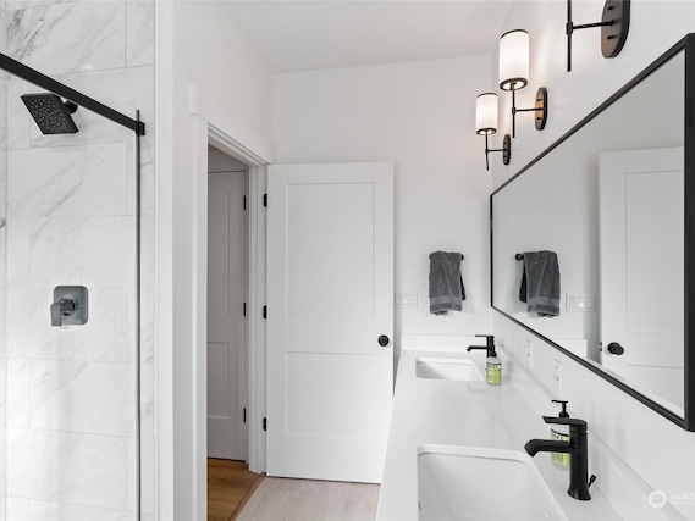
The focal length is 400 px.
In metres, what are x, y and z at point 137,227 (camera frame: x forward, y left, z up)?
(1.52, 0.80, 0.13)

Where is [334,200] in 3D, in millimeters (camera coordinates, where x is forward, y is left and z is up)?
(2510, 84, 377)

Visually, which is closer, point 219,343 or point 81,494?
point 81,494

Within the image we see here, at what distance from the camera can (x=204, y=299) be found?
5.59ft

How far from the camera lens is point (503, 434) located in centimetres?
125

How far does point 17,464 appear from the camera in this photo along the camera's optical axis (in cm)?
145

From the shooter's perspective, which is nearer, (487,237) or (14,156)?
(14,156)

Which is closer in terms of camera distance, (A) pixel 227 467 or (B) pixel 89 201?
(B) pixel 89 201

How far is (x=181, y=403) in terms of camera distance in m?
1.57

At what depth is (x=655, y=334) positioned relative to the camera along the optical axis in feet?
2.54

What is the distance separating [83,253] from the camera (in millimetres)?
1523

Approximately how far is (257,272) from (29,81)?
1608mm

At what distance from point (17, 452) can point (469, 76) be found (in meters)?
2.90

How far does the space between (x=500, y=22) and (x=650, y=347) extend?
198 centimetres

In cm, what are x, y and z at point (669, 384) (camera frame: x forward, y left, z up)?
(72, -58, -22)

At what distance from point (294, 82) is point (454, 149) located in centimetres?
116

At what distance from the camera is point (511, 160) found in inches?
78.1

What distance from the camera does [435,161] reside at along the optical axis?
2.55 meters

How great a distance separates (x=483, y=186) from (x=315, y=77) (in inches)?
51.8

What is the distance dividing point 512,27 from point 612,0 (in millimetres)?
1165

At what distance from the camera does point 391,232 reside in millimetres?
2455
